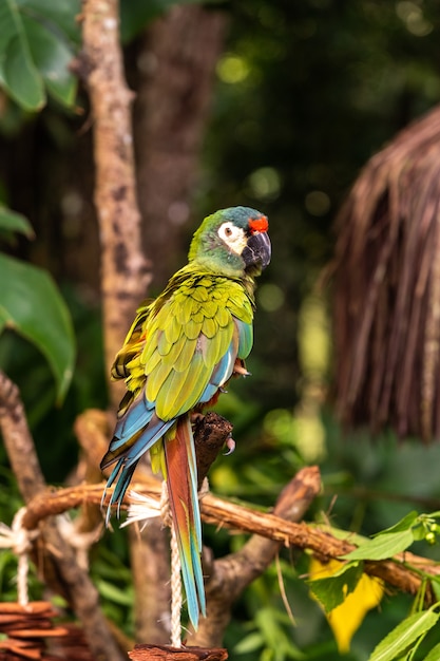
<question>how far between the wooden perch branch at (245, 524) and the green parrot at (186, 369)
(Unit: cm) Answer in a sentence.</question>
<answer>The 3D distance between the wooden perch branch at (245, 524) and the green parrot at (186, 369) comes to 19.2 cm.</answer>
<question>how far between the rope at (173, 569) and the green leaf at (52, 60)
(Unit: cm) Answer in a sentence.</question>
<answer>The 3D distance between the rope at (173, 569) and the green leaf at (52, 60) comes to 79.8 cm.</answer>
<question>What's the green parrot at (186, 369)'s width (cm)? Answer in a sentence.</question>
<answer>Width-wise, the green parrot at (186, 369) comes in at 10.5 cm.</answer>
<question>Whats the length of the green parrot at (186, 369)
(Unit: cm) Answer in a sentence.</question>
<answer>The maximum extent of the green parrot at (186, 369) is roughly 34.0 cm.</answer>
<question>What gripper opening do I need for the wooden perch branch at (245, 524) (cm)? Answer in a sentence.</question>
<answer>The wooden perch branch at (245, 524) measures 2.0 cm across.</answer>
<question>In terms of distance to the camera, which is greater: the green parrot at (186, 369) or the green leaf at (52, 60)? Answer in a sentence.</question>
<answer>Of the green parrot at (186, 369) and the green leaf at (52, 60), the one farther from the camera is the green leaf.</answer>
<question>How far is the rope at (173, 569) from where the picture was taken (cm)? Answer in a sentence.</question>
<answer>The rope at (173, 569) has a depth from the camera of 113.8 cm.</answer>
